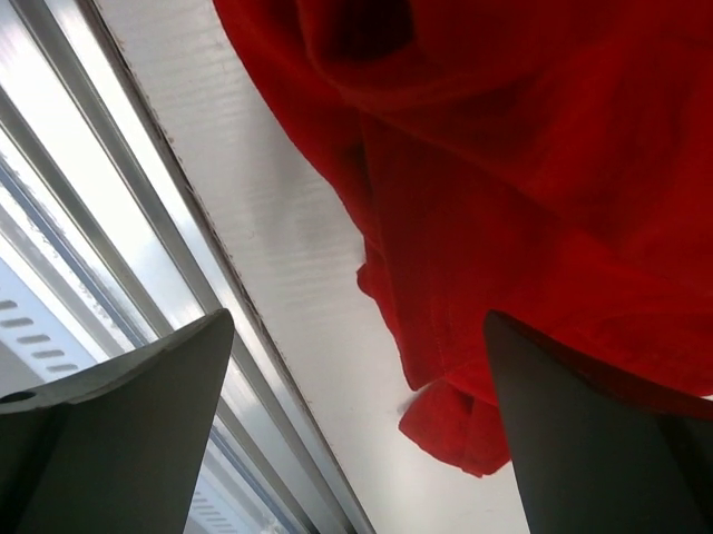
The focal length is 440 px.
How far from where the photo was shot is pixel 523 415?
0.115m

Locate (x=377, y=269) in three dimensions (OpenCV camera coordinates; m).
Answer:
(0.007, -0.001, 0.152)

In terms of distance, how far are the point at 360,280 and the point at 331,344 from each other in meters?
0.053

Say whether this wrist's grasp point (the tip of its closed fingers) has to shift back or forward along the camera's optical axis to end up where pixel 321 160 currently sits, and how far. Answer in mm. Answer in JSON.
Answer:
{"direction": "back", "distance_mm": 22}

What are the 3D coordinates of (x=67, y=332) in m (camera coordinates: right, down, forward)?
(-0.138, 0.028, 0.205)

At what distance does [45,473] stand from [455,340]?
12.8 centimetres

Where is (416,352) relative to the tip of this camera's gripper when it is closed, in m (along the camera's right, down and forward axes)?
(0.023, 0.012, 0.010)

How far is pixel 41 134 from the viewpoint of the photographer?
144mm

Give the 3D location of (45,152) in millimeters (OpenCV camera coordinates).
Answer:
(-108, -41, 149)

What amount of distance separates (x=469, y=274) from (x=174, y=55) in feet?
0.383

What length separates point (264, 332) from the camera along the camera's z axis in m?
0.201

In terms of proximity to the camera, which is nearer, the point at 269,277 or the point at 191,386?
the point at 191,386

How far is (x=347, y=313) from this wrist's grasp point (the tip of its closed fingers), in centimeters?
4.1

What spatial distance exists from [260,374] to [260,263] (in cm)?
7.1

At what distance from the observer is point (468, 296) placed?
155mm

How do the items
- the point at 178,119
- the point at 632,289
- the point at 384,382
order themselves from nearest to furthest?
the point at 178,119 → the point at 632,289 → the point at 384,382

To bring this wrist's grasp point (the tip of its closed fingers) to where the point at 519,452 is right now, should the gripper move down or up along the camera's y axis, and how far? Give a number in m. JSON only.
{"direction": "down", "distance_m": 0.031}

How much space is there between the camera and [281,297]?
0.187 metres

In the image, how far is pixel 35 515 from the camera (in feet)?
0.214

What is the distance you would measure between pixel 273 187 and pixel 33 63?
0.261 ft

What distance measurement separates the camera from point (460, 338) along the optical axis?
0.530 ft

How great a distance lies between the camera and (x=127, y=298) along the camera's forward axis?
0.190 metres

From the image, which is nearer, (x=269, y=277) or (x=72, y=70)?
(x=72, y=70)

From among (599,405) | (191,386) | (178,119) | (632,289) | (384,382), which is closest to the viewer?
(599,405)

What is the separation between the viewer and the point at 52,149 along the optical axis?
0.148 meters

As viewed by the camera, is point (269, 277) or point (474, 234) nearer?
point (474, 234)

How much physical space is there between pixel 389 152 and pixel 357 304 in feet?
0.263
